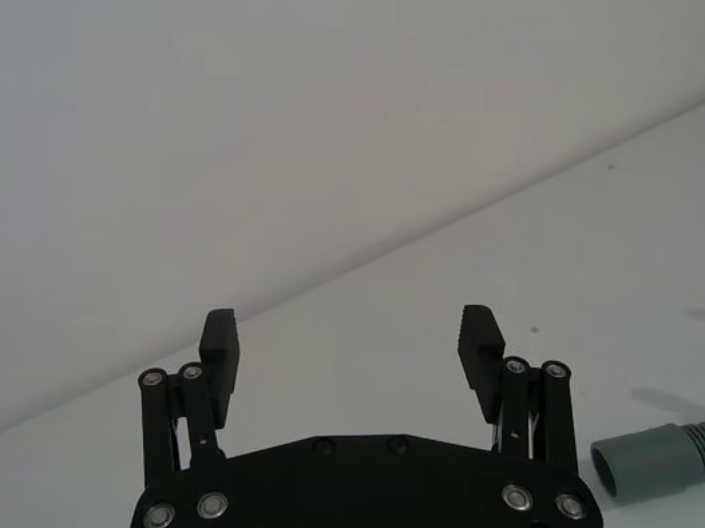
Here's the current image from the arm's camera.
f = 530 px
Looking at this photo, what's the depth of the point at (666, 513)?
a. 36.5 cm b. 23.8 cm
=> b. 23.8 cm
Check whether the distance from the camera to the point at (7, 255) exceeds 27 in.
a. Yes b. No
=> b. No
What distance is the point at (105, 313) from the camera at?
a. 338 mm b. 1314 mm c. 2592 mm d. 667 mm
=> a. 338 mm
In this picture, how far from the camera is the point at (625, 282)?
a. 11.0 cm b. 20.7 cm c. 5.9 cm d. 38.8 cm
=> d. 38.8 cm
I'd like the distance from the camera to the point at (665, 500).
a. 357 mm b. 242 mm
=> b. 242 mm
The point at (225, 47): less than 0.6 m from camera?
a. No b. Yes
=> b. Yes
